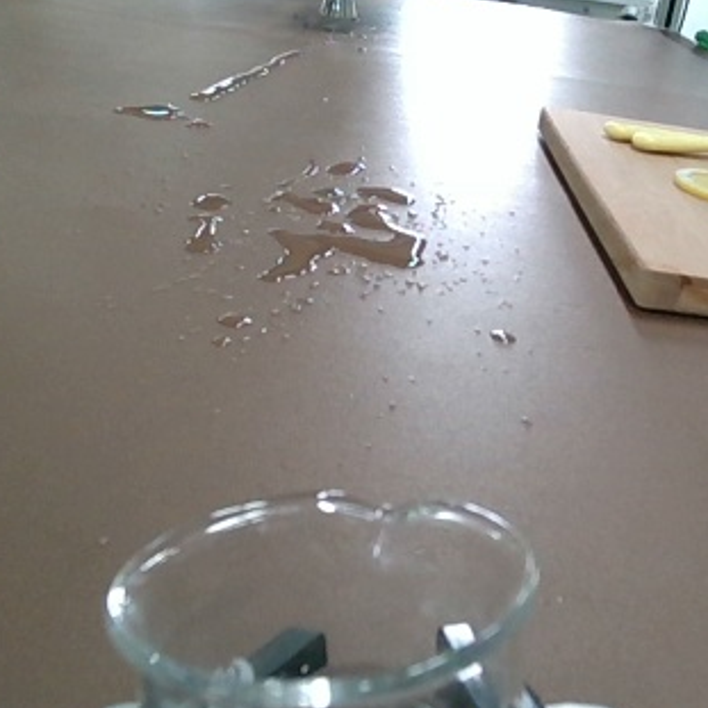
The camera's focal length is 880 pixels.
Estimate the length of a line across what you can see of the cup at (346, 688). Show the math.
Actual size ≈ 5.4 cm
Endpoints: (144, 688), (520, 688)
Apparent size = 520 − 144 = 376 px
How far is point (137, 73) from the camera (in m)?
0.641
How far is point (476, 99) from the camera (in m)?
0.727
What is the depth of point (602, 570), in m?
0.205
